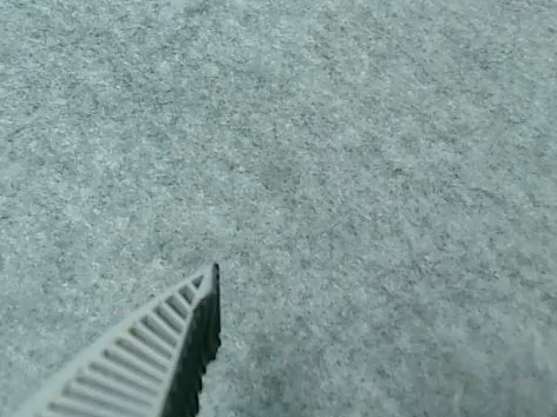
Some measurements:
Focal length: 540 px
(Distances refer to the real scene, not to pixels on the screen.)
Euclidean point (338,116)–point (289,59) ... 2.8cm
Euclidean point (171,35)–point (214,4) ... 2.2cm
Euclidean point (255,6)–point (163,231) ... 9.4cm
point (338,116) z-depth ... 18.2cm
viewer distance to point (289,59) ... 18.8cm
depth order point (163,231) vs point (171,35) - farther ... Point (171,35)
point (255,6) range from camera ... 19.3cm
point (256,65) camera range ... 18.4cm
